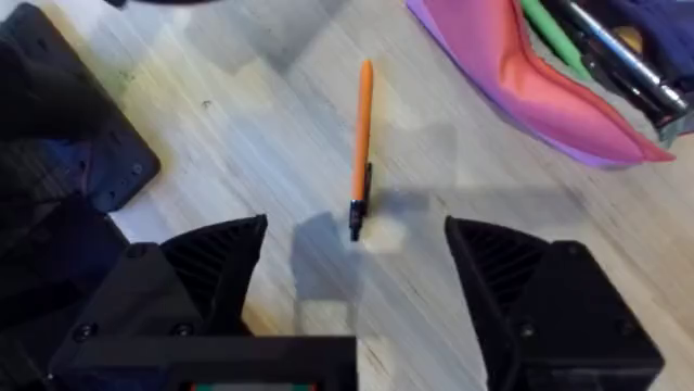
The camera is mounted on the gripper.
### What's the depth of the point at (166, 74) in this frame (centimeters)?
About 35.3 centimeters from the camera.

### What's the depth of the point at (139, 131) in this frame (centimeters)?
About 36.0 centimeters from the camera.

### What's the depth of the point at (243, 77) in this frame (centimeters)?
About 34.2 centimeters from the camera.

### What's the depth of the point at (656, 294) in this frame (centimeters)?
About 29.9 centimeters from the camera.

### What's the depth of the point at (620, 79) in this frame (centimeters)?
About 26.2 centimeters from the camera.

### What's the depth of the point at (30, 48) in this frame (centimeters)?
About 36.3 centimeters from the camera.

